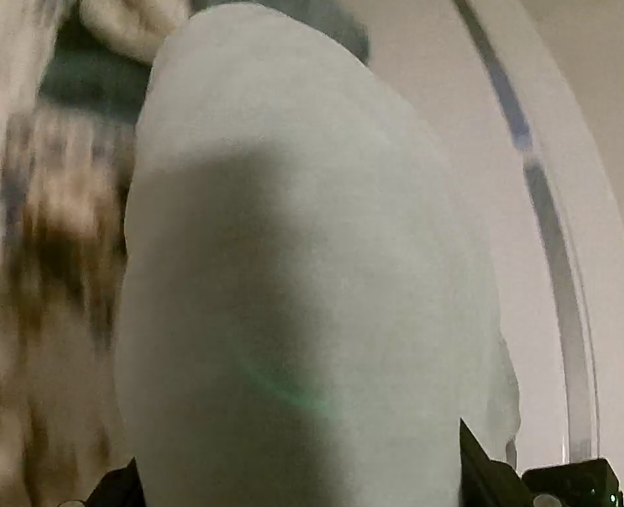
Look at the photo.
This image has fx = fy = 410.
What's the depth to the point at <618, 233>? 612 mm
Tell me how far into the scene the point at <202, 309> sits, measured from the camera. 88 mm
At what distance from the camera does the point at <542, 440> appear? 586 mm
